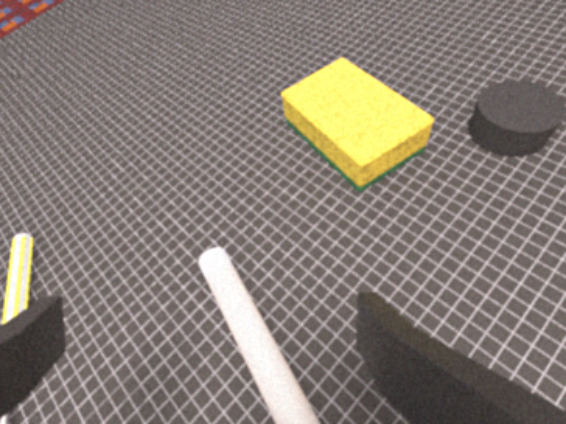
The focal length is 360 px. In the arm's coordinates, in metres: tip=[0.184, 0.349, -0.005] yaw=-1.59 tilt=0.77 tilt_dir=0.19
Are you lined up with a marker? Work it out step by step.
Marker: pixel (276, 379)
Where the gripper would land if lowered vertically: (258, 368)
Offset right in the picture ≈ 0.008 m
Offset up in the picture ≈ -0.006 m
Picture right, in the arm's axes = (cos(yaw), sin(yaw)) = (cos(-1.59), sin(-1.59)) = (-0.019, -1.000)
Picture up, in the arm's axes = (-sin(yaw), cos(yaw)) = (1.000, -0.019)
Move = offset right * picture right + offset up * picture up = 0.008 * (-0.019, -1.000) + (-0.006) * (1.000, -0.019) = (-0.006, -0.008) m
Goal = tip + move = (0.184, 0.349) + (-0.006, -0.008) = (0.178, 0.341) m
Distance to move = sqrt((-0.006)^2 + (-0.008)^2) = 0.010 m
Lined up (within 0.02 m)? 0.010 < 0.02, so yes
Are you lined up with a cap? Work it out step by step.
Cap: pixel (515, 118)
Where the gripper would land if lowered vertically: (258, 368)
Offset right in the picture ≈ 0.158 m
Offset up in the picture ≈ 0.125 m
Picture right, in the arm's axes = (cos(yaw), sin(yaw)) = (cos(-1.59), sin(-1.59)) = (-0.019, -1.000)
Picture up, in the arm's axes = (-sin(yaw), cos(yaw)) = (1.000, -0.019)
Move = offset right * picture right + offset up * picture up = 0.158 * (-0.019, -1.000) + 0.125 * (1.000, -0.019) = (0.122, -0.160) m
Goal = tip + move = (0.184, 0.349) + (0.122, -0.160) = (0.306, 0.189) m
Distance to move = sqrt(0.122^2 + (-0.160)^2) = 0.201 m
Lined up (within 0.02 m)? 0.201 >= 0.02, so no
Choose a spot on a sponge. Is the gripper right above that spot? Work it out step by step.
Sponge: pixel (356, 123)
Where the gripper would land if lowered vertically: (258, 368)
Offset right in the picture ≈ 0.069 m
Offset up in the picture ≈ 0.132 m
Picture right, in the arm's axes = (cos(yaw), sin(yaw)) = (cos(-1.59), sin(-1.59)) = (-0.019, -1.000)
Picture up, in the arm's axes = (-sin(yaw), cos(yaw)) = (1.000, -0.019)
Move = offset right * picture right + offset up * picture up = 0.069 * (-0.019, -1.000) + 0.132 * (1.000, -0.019) = (0.131, -0.072) m
Goal = tip + move = (0.184, 0.349) + (0.131, -0.072) = (0.315, 0.277) m
Distance to move = sqrt(0.131^2 + (-0.072)^2) = 0.149 m
Lined up (within 0.02 m)? 0.149 >= 0.02, so no
